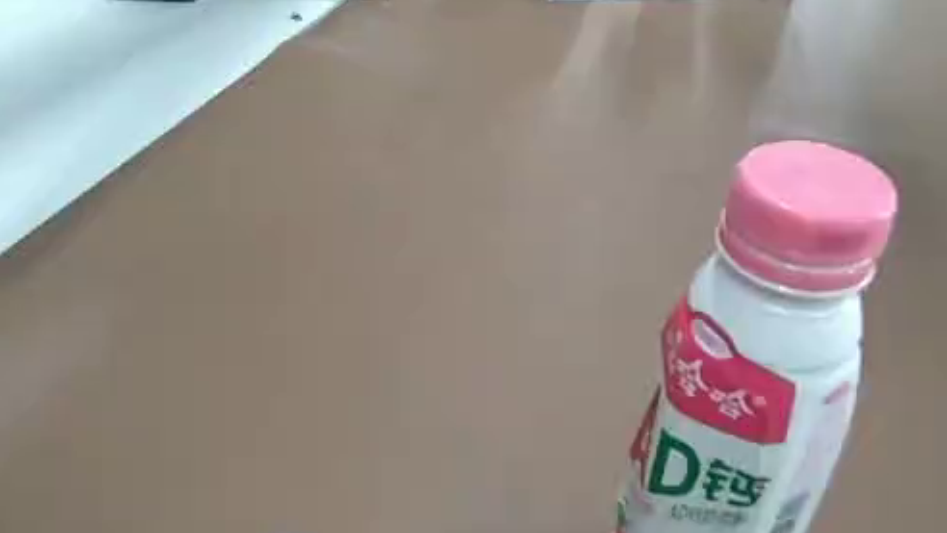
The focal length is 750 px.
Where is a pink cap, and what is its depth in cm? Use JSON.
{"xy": [809, 208], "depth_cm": 17.2}
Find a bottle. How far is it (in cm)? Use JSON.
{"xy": [745, 424], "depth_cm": 20.2}
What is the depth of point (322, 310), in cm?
42.9
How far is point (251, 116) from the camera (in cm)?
59.7
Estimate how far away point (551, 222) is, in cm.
51.8
